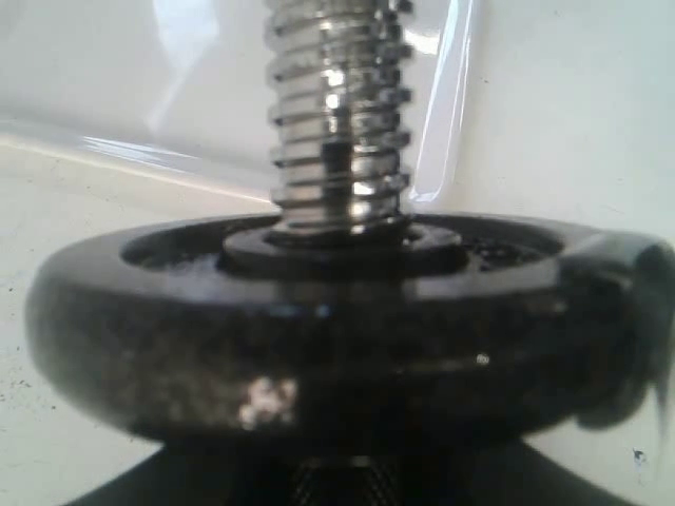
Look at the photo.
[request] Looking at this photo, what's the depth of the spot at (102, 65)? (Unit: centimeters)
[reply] 28.2 centimeters
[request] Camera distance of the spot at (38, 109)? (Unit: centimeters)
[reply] 26.9 centimeters
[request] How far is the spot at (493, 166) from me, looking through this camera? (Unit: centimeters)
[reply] 25.9 centimeters
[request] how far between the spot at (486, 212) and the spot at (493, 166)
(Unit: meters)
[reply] 0.026 meters
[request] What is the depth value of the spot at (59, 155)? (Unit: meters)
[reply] 0.257 meters
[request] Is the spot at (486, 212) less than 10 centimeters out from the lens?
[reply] no
